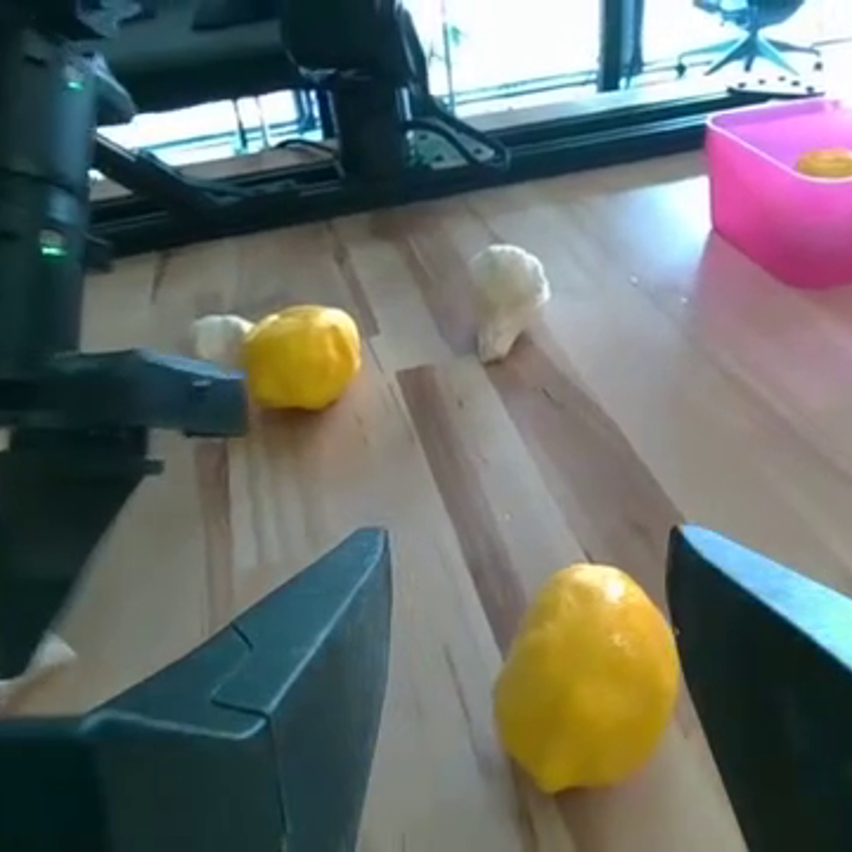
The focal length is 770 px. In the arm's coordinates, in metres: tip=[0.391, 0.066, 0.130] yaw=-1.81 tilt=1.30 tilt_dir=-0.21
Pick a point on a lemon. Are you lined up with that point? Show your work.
Lemon: pixel (588, 670)
Going straight down, the gripper lands: below the image
Offset right in the image ≈ 0.010 m
Offset up in the image ≈ 0.050 m
Image right, in the arm's axes = (cos(yaw), sin(yaw)) = (cos(-1.81), sin(-1.81)) = (-0.237, -0.972)
Image up, in the arm's axes = (-sin(yaw), cos(yaw)) = (0.972, -0.237)
Move = offset right · image right + offset up · image up = 0.010 · (-0.237, -0.972) + 0.050 · (0.972, -0.237) = (0.046, -0.022) m
Goal = tip + move = (0.391, 0.066) + (0.046, -0.022) = (0.437, 0.044) m
Length of the move = √(0.046² + (-0.022)²) = 0.051 m
Lined up (within 0.02 m)? 0.051 ≥ 0.02, so no
